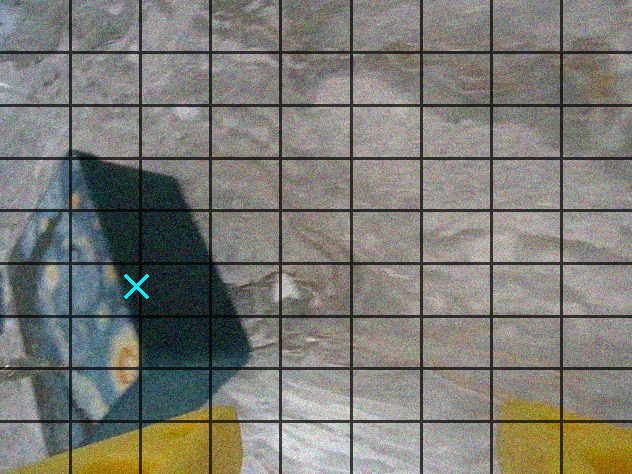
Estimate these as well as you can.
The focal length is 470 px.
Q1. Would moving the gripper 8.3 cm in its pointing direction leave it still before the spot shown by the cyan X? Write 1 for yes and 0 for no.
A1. 1

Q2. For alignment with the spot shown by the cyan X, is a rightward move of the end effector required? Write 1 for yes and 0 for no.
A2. 0

